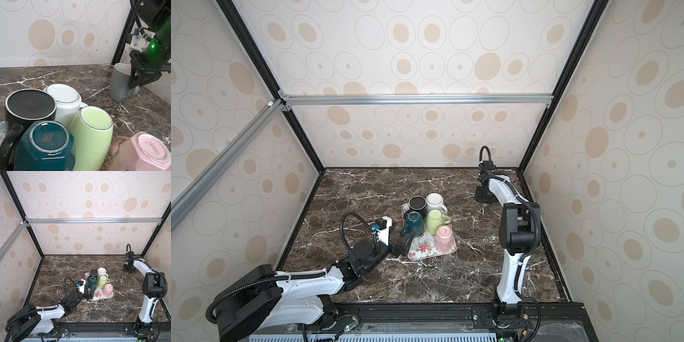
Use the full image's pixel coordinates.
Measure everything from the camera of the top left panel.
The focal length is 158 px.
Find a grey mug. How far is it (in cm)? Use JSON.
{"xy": [120, 81], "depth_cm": 48.9}
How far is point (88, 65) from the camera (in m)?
0.724
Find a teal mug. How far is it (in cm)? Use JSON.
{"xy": [43, 163], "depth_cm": 16.9}
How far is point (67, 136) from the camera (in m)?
0.195
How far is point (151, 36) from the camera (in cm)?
41.4
